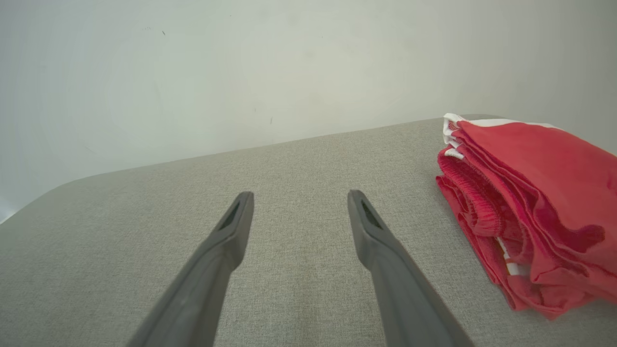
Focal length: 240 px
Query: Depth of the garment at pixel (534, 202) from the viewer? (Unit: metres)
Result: 0.151 metres
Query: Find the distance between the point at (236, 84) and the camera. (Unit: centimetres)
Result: 58.0 centimetres
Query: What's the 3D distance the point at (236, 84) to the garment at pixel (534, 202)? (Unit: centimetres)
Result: 60.6 centimetres
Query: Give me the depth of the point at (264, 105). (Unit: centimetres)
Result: 60.7 centimetres
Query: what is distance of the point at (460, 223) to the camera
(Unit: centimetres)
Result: 22.8 centimetres
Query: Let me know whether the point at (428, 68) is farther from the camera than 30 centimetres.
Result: yes
